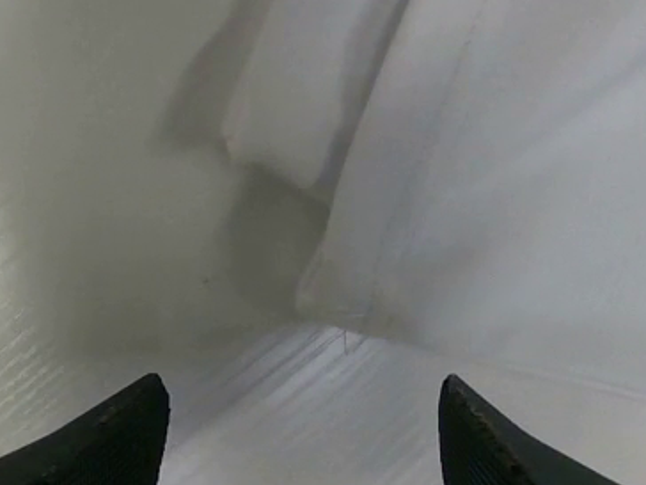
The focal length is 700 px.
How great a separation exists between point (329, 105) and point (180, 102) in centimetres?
3.2

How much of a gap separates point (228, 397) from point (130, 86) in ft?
0.244

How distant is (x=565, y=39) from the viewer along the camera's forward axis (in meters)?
0.165

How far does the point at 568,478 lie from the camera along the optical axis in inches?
3.43

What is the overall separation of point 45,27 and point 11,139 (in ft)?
0.074

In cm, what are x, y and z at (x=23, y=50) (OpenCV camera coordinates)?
(-5.7, -3.6, 13.6)

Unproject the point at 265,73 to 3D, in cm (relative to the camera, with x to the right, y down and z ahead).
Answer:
(-1.2, -3.5, 15.0)

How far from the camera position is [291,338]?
0.168m

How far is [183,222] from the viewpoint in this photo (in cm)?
15.3

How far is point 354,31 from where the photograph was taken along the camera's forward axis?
0.152 m

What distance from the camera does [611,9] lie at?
166 mm

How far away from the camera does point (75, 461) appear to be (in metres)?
0.095

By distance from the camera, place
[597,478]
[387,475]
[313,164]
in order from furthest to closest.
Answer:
[387,475] > [313,164] > [597,478]

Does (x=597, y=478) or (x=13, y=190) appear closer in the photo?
(x=597, y=478)

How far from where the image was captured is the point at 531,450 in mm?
98

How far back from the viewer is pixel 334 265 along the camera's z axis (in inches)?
6.51

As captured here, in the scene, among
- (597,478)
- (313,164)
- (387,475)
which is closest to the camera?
(597,478)

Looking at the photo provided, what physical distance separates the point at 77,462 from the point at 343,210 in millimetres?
87

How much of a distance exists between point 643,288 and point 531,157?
55mm

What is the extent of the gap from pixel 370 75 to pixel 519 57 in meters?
0.036

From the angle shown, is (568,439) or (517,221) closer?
(517,221)

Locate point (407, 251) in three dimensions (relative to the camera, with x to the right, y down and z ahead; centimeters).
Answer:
(2.0, 0.2, 16.9)

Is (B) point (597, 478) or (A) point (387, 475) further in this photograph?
(A) point (387, 475)
